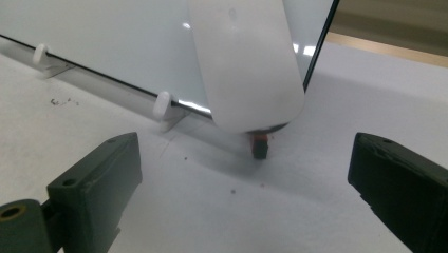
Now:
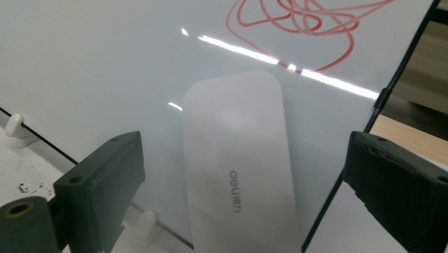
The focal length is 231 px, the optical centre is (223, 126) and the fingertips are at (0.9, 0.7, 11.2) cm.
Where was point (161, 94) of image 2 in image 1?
out of view
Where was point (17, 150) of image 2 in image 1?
[44, 79]
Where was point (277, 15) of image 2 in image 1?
out of view
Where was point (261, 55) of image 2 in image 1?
out of view
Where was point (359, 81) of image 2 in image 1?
out of view
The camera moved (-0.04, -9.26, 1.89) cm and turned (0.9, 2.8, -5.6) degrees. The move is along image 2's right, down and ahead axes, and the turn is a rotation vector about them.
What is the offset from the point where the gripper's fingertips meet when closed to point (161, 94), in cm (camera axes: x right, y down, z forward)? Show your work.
Match in image 1: out of view, so can't triangulate
Depth ~ 17.7 cm
Right of the camera = (x - centre x) * depth / focal length = (161 - 223) * 17.7 / 231 = -4.8 cm
Down from the camera = (y - centre y) * depth / focal length = (94 - 126) * 17.7 / 231 = -2.5 cm
Offset = (right, down, depth) - fingertips = (-4.8, -2.5, 17.7) - (0.9, 0.7, 11.2) = (-5.7, -3.2, 6.5) cm
Would the fingertips close on that exact spot? no
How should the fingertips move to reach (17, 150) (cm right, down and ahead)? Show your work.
Match in image 1: (44, 79)
Lens distortion: small
Without the rotation = (44, 79) rotated by (-0.9, -2.8, 5.6) degrees = (32, 63)
Parallax in y = 63 - 150 = -87 px
Pixels from centre = 63 - 126 = -63 px
Depth = (focal length * move down - pixels from centre * move ahead) / parallax = (231 * (-9.26) - (-63) * 1.89) / (-87) = (-2139.06 - (-119.07)) / (-87) = -2019.99 / (-87) = 23.2 cm
Right of the camera ~ -21.0 cm
Down from the camera ~ 2.5 cm
Offset = (right, down, depth) - fingertips = (-21.0, 2.5, 23.2) - (0.9, 0.7, 11.2) = (-21.9, 1.8, 12.0) cm
Would the fingertips close on that exact spot? no
